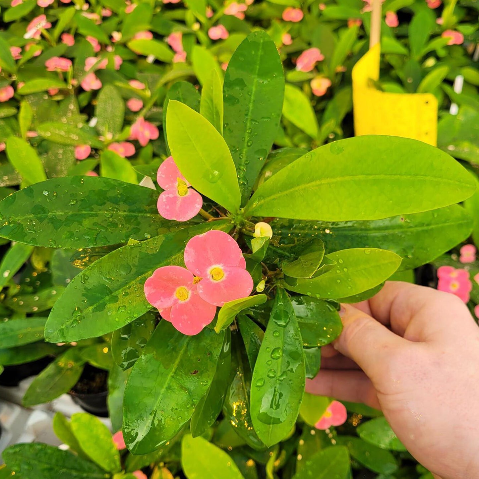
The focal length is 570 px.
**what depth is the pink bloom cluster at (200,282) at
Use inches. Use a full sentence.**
The distance between the lens and the pink bloom cluster at (200,282) is 13.2 in.

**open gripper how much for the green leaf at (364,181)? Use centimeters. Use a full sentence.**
A grasp on the green leaf at (364,181) requires a jaw opening of about 5.0 cm.

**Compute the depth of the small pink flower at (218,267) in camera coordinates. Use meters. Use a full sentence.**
The small pink flower at (218,267) sits 0.342 m from the camera.

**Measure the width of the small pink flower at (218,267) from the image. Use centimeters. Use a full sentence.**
The width across the small pink flower at (218,267) works out to 4.4 cm.

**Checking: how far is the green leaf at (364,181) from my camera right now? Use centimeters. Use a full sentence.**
The green leaf at (364,181) lies at roughly 35.0 cm from the camera.

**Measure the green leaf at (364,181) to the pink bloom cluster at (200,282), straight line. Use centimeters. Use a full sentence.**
The distance from the green leaf at (364,181) to the pink bloom cluster at (200,282) is 11.9 cm.

